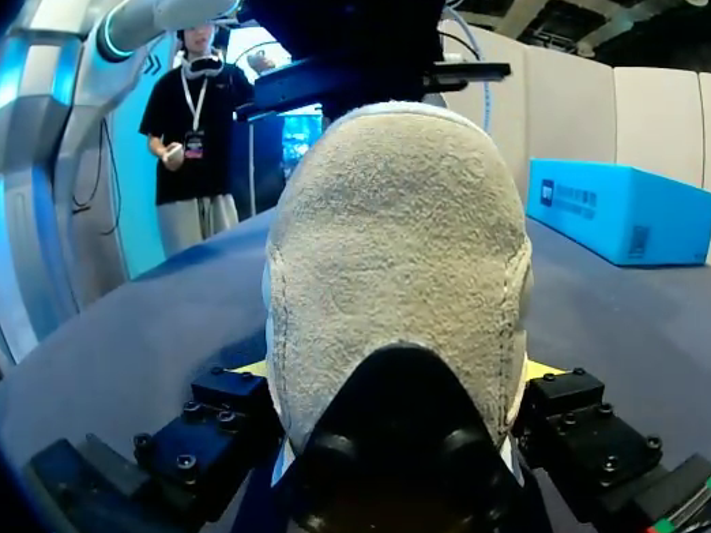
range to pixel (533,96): 145.7 centimetres
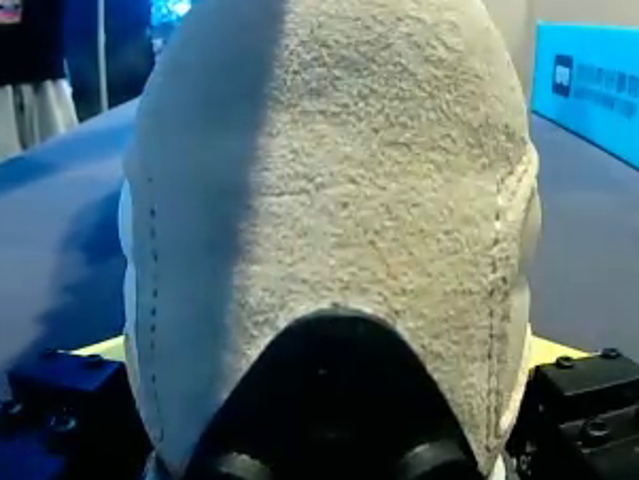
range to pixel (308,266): 7.2 centimetres
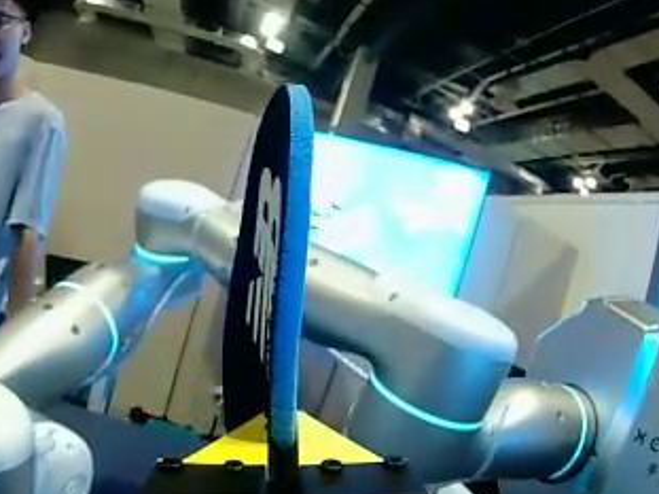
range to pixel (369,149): 191.5 centimetres
